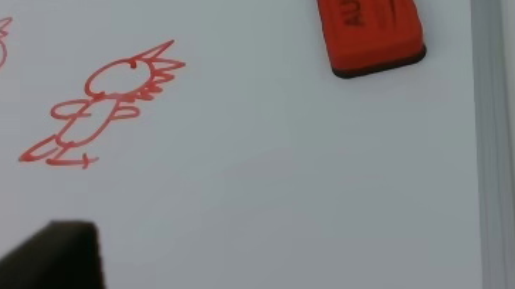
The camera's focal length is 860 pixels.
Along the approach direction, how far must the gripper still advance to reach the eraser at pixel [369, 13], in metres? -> 0.377
